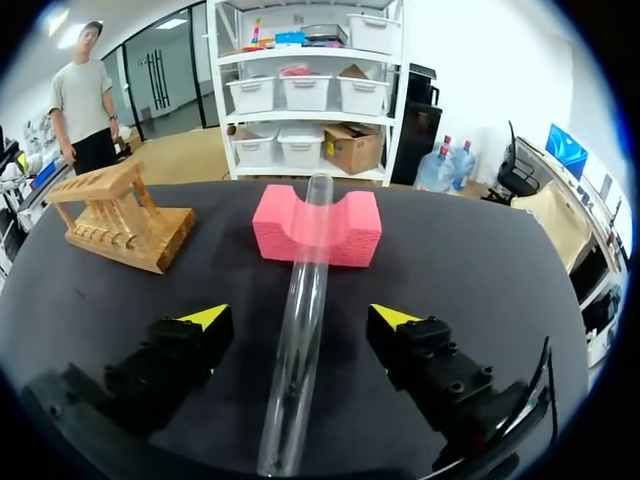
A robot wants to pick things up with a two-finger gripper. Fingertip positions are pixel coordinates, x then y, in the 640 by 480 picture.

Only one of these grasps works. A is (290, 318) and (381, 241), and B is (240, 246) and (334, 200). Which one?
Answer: B

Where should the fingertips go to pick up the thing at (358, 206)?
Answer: [[253, 246], [377, 256]]

